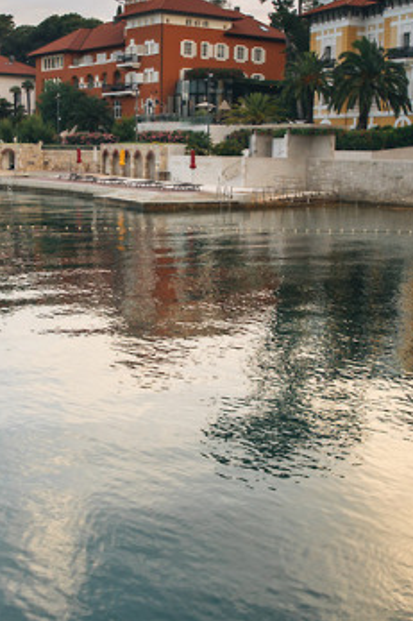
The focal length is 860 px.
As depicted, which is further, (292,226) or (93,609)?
(292,226)

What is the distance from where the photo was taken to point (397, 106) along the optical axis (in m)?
53.8

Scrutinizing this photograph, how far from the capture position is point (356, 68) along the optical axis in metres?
53.2

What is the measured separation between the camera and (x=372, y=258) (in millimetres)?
25183

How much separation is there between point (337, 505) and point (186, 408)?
3.03 meters

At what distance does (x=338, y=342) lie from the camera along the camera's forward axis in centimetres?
1411

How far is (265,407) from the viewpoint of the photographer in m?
10.7

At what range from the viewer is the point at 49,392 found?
11.0 meters

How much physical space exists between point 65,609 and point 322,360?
24.6 ft

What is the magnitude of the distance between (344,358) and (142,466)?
5226 millimetres

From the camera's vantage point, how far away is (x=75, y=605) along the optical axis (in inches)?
241

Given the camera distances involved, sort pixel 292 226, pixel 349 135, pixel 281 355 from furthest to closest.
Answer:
pixel 349 135, pixel 292 226, pixel 281 355

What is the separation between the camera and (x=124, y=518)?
24.6 ft

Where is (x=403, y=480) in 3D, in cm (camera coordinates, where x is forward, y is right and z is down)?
(860, 186, 162)

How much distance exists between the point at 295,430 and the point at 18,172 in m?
66.7

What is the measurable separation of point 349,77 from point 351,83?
0.48 metres

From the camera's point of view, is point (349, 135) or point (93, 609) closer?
point (93, 609)

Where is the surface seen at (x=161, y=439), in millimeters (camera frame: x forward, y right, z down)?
(9510, -499, 1404)

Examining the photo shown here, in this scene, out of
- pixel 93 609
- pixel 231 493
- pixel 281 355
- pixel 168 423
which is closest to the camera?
pixel 93 609

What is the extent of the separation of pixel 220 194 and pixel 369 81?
1311 centimetres

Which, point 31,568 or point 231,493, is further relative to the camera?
point 231,493

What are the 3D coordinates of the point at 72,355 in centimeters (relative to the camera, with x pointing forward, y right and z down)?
(1298, -203, 68)

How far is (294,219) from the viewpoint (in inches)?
1537
